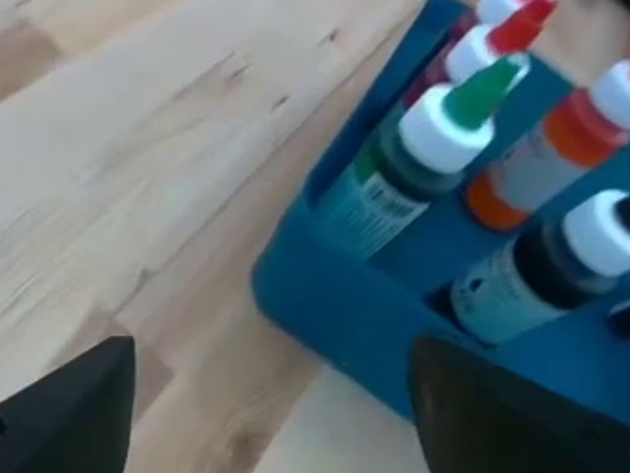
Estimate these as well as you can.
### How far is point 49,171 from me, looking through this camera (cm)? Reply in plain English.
The range from the camera to point 49,171 is 24.1 centimetres.

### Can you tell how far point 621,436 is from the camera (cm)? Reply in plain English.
The distance between the lens and point 621,436 is 7.2 centimetres.

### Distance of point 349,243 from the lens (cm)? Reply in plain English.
The camera is separated from point 349,243 by 24.8 centimetres.

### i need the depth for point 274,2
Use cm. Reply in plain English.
The depth of point 274,2 is 37.4 centimetres.

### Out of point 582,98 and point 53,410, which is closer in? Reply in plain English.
Looking at point 582,98 and point 53,410, what sits nearer the lens is point 53,410.

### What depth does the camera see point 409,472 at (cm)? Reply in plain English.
Point 409,472 has a depth from the camera of 25.3 centimetres.

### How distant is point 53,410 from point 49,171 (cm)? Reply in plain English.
Between point 49,171 and point 53,410, the distance is 19.4 centimetres.

